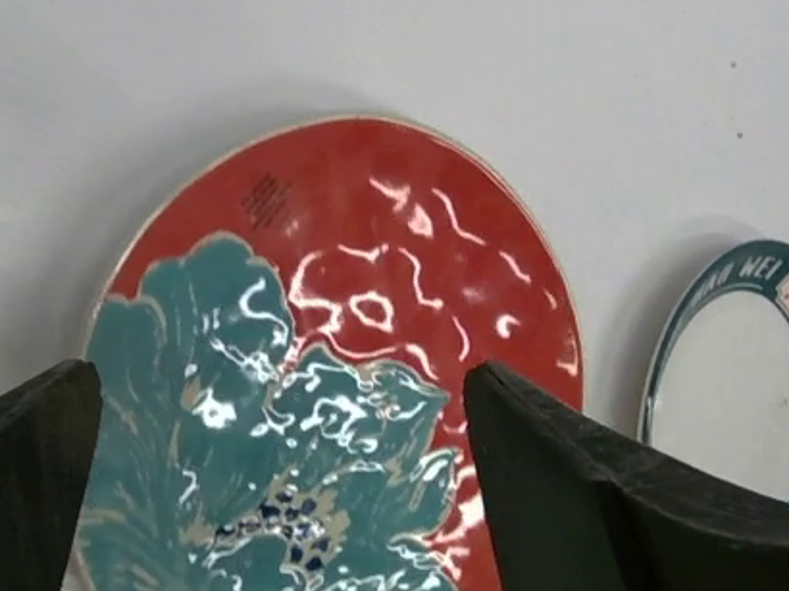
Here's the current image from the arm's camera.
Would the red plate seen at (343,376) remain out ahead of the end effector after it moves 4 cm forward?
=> Yes.
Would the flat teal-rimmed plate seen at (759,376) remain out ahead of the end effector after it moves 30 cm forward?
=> No.
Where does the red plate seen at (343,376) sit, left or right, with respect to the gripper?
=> My answer: right.
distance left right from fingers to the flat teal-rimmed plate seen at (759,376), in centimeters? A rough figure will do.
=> 26 cm right or so.
